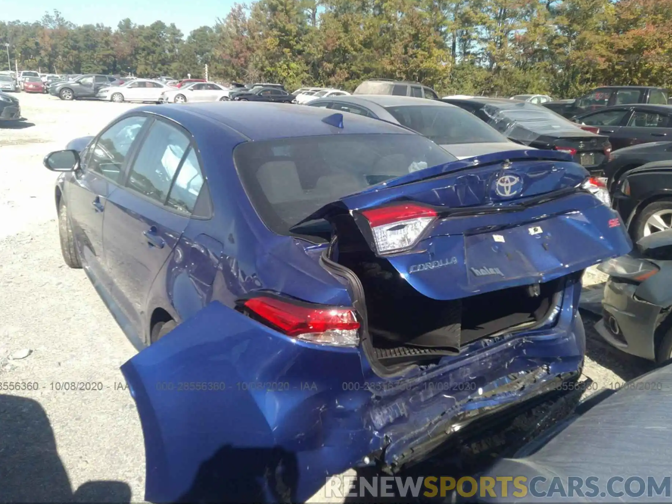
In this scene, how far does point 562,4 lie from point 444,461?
37.4 meters

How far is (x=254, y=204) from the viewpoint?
255cm

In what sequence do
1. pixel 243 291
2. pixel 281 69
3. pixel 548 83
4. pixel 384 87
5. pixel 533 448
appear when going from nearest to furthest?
pixel 533 448
pixel 243 291
pixel 384 87
pixel 548 83
pixel 281 69

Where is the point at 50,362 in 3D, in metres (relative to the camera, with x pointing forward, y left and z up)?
(3.83, 1.88, -0.73)

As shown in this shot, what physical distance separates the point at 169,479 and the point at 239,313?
0.70m

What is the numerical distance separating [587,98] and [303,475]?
1870cm

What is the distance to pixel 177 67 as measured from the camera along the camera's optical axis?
3104 inches

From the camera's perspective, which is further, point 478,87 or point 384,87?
point 478,87

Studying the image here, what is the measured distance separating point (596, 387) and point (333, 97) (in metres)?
6.84

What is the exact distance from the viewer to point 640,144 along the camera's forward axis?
27.5 ft

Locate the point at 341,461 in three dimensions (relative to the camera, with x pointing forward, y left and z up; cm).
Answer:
(212, -2, -76)

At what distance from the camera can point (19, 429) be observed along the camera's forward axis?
3154mm

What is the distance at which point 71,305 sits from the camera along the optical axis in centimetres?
469

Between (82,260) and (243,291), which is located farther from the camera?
(82,260)

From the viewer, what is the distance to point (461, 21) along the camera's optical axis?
3907cm

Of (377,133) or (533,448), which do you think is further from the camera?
(377,133)

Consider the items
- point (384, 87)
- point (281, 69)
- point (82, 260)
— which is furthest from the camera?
point (281, 69)

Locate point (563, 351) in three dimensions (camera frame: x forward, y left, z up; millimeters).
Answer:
(2865, -1118, -488)

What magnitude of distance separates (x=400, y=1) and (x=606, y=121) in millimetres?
31858

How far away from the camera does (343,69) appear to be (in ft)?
140

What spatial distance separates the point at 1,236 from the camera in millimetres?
6498

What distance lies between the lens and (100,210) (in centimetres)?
392

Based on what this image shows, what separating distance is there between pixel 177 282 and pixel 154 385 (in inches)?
22.9
